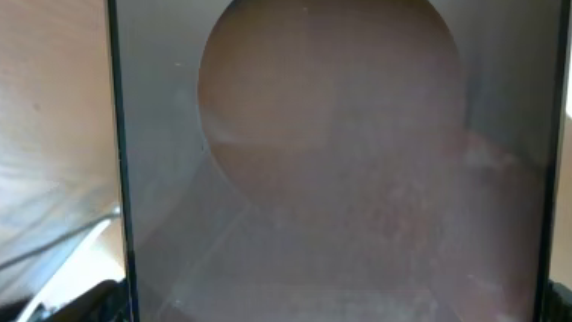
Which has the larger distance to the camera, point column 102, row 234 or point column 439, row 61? point column 102, row 234
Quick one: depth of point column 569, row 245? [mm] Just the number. 820
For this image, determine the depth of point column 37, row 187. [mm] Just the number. 409
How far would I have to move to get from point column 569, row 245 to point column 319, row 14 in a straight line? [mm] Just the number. 903
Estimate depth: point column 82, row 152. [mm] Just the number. 416
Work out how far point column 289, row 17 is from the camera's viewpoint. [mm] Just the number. 83
